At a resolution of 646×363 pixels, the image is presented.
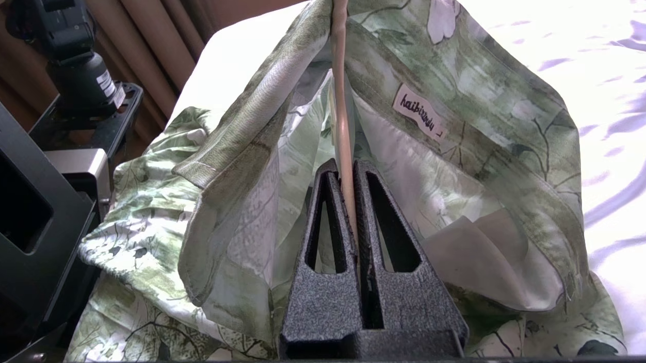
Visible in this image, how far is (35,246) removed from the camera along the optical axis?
0.36 m

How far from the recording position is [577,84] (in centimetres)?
35.6

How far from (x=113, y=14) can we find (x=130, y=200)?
42.13 inches

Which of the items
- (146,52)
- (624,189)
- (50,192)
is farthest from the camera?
(146,52)

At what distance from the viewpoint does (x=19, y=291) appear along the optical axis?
0.34 metres

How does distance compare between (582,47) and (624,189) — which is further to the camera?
(582,47)

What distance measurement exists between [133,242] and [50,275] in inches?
4.35

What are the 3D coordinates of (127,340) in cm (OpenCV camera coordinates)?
(-17.0, 13.8, 28.7)

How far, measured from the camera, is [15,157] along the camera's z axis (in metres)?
0.35

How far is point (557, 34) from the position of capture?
433 mm

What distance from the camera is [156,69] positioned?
1.35 m

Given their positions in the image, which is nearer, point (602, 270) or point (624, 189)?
point (602, 270)

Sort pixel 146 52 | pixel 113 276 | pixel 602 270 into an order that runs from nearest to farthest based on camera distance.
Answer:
pixel 602 270, pixel 113 276, pixel 146 52

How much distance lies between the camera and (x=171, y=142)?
0.46m

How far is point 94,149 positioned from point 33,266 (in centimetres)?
21.4

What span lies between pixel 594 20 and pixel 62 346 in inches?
29.74

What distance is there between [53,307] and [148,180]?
175mm

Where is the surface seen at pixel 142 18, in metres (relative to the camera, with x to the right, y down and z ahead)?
(-0.654, -0.592, 1.211)

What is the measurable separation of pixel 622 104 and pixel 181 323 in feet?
1.49

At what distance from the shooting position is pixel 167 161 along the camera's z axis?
43.6 centimetres

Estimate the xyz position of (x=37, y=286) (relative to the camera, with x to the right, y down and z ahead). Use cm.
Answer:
(-30.7, 11.3, 35.7)

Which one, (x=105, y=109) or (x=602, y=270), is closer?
(x=602, y=270)

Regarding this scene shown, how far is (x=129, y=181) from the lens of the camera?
1.516 feet
